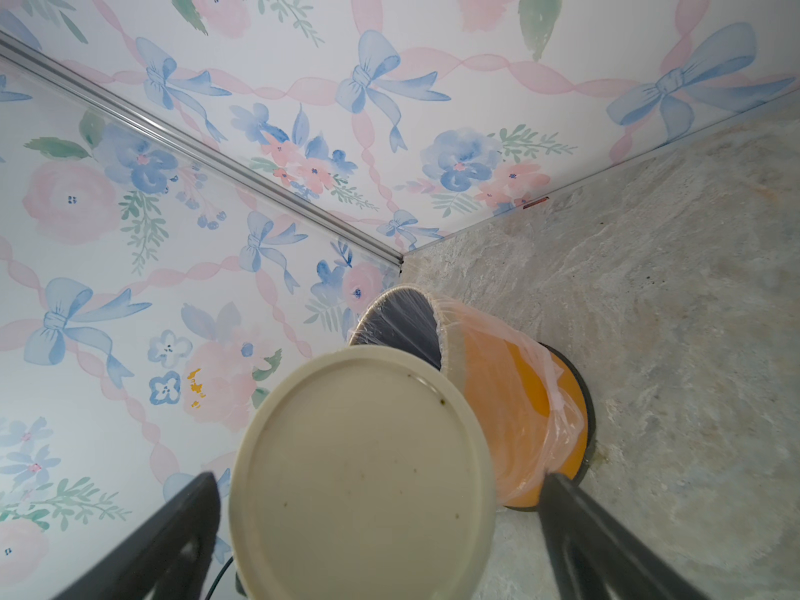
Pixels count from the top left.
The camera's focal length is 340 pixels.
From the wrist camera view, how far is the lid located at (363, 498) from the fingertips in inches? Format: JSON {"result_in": 0.4}
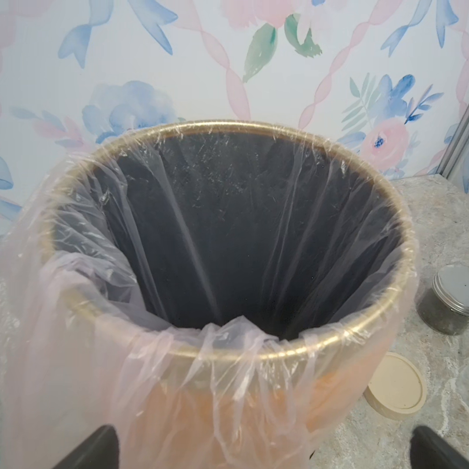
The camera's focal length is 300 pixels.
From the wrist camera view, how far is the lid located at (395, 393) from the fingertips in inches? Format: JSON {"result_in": 13.2}
